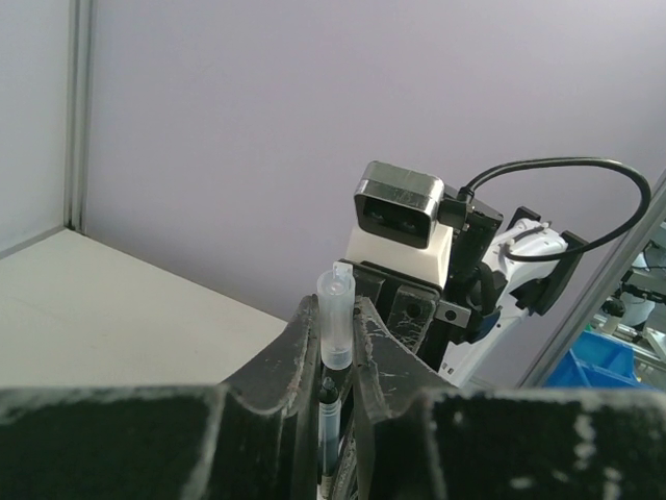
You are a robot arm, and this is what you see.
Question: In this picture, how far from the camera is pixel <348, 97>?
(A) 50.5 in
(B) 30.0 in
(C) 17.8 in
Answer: B

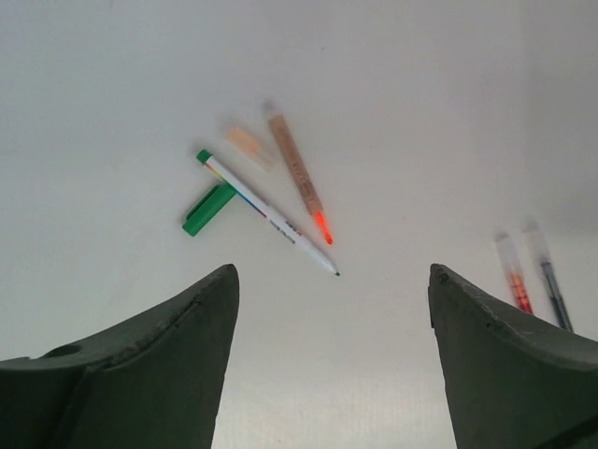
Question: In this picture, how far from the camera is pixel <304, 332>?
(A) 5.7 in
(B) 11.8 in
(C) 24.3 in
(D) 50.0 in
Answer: B

